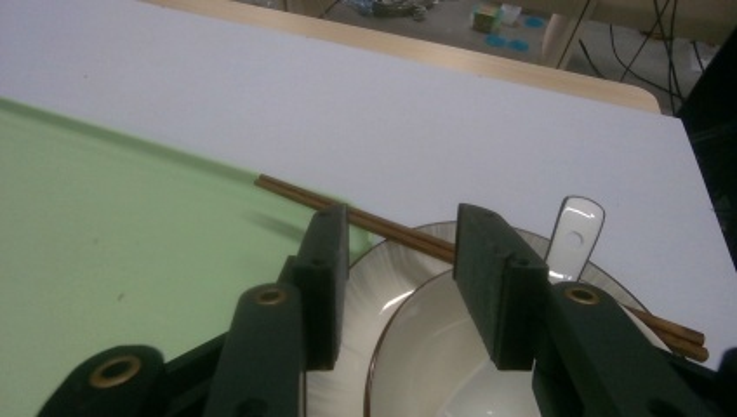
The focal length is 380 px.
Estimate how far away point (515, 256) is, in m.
0.073
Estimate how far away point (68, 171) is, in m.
0.272
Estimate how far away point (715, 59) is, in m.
1.039
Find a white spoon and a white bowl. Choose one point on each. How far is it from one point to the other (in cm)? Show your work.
White spoon: at (574, 228), depth: about 15.1 cm
White bowl: at (435, 364), depth: about 17.6 cm
Gap across the image: about 8.3 cm
Depth gap = 17.6 - 15.1 = 2.5 cm
Distance = sqrt(gap across the image^2 + depth gap^2) = sqrt(8.3^2 + 2.5^2) = 8.7 cm
